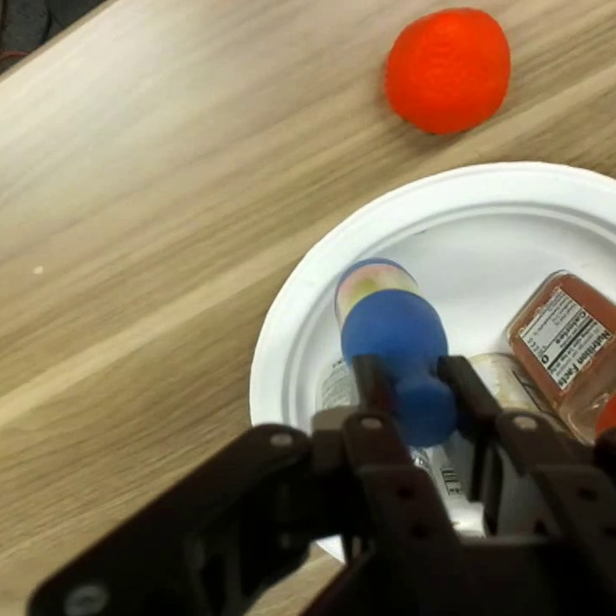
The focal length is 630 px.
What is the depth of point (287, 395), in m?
0.292
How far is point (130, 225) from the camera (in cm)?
28.2
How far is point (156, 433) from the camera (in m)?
0.319
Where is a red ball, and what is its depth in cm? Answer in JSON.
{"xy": [446, 82], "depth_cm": 21.8}
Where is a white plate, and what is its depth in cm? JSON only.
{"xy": [491, 225], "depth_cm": 27.0}
